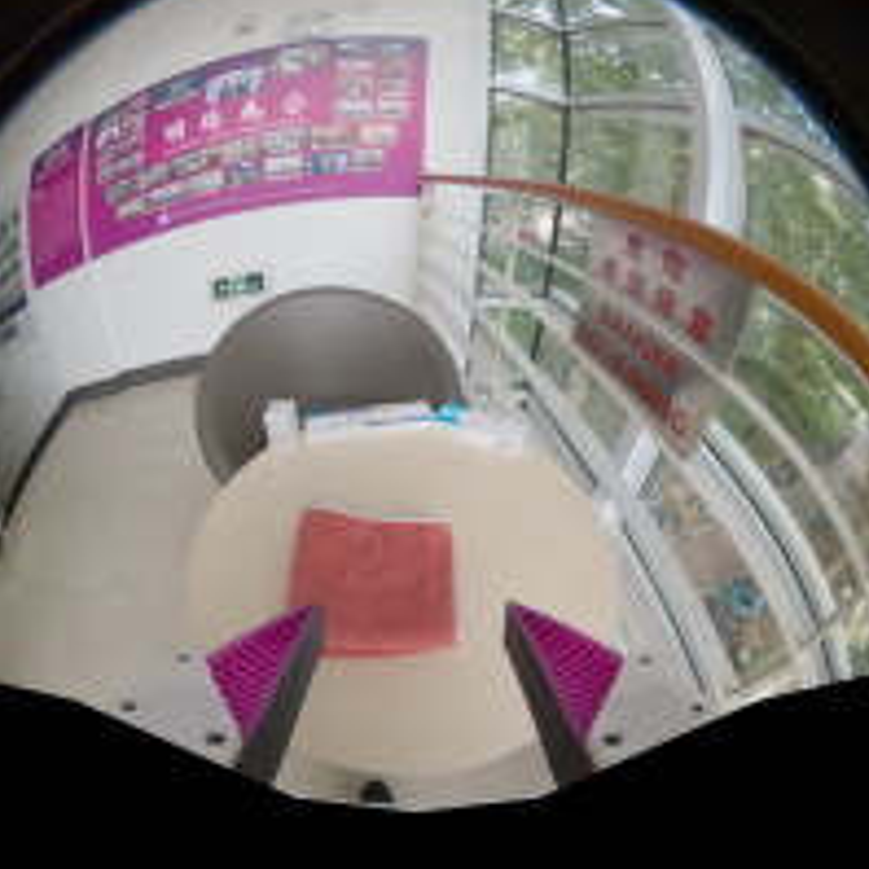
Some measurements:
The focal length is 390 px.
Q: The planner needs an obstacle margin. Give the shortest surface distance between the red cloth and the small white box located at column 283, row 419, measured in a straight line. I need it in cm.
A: 17.5 centimeters
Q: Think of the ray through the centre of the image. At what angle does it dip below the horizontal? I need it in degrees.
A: 40°
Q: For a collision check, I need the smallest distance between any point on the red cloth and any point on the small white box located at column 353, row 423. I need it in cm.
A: 19.1 centimeters
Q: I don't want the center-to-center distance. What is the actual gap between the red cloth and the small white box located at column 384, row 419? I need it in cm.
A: 20.6 centimeters
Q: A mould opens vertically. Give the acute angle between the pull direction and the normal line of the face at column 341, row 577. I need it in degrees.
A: 2°
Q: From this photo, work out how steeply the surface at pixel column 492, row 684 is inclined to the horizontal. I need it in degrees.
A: 0°
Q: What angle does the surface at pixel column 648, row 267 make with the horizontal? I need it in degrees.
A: 90°
